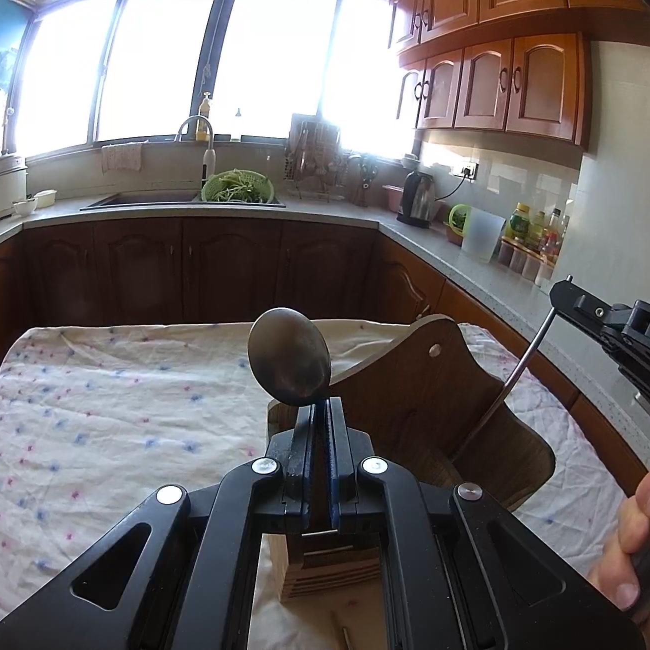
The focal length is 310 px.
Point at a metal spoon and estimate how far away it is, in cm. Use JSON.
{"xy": [290, 361], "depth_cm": 10.2}
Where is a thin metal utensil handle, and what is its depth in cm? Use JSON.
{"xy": [506, 385], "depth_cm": 15.9}
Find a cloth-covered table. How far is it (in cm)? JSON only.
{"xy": [106, 400], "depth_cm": 26.9}
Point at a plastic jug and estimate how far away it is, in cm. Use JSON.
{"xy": [481, 235], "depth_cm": 83.7}
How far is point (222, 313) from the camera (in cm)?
115.2
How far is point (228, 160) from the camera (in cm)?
131.4
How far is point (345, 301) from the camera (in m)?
1.25
